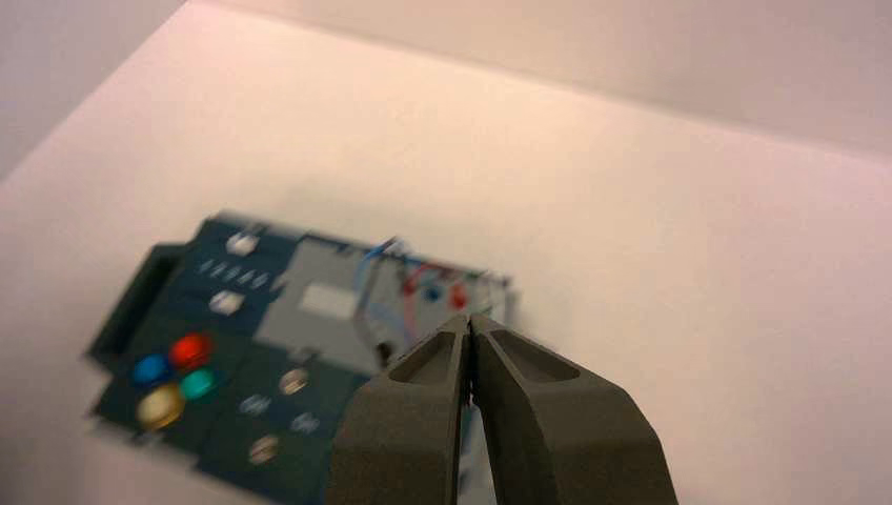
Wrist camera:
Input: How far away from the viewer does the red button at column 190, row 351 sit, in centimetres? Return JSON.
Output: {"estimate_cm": 37.2}
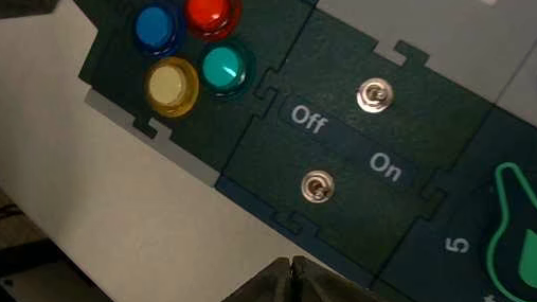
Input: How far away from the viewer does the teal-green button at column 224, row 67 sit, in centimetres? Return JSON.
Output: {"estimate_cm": 23.3}
